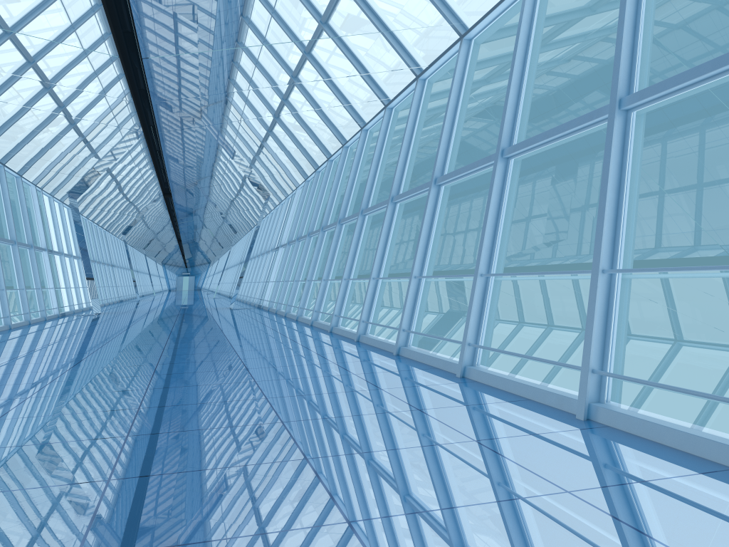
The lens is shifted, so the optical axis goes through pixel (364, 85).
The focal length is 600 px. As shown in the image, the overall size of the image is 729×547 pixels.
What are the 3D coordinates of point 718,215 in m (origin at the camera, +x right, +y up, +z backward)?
(27.35, -10.02, -46.54)

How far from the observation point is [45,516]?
2593 millimetres

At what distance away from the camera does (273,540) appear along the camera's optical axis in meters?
2.28

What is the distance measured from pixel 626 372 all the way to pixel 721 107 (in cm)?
2351

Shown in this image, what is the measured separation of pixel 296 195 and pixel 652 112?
115 ft

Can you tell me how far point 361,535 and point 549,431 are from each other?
1.90 metres

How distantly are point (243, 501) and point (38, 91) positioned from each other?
326 inches

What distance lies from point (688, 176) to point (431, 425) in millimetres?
49803

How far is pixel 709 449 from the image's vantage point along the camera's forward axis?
3096mm

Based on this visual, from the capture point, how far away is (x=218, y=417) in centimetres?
439

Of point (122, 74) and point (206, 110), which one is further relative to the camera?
point (206, 110)

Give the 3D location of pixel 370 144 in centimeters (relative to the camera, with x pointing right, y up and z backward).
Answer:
(32, -309, -3141)

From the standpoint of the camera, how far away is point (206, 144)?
1278cm

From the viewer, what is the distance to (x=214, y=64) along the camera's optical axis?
8.09 meters

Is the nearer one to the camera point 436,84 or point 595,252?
point 595,252

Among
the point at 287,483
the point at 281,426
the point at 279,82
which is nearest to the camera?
the point at 287,483

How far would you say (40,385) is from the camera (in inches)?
240

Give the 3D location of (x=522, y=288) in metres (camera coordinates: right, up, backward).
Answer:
(9.07, -11.68, -34.66)

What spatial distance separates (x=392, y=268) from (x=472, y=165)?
19354mm

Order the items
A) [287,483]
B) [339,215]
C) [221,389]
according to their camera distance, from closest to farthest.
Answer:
[287,483]
[221,389]
[339,215]

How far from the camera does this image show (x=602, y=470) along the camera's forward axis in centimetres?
297

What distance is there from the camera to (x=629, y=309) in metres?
40.7

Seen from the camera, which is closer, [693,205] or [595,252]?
[595,252]
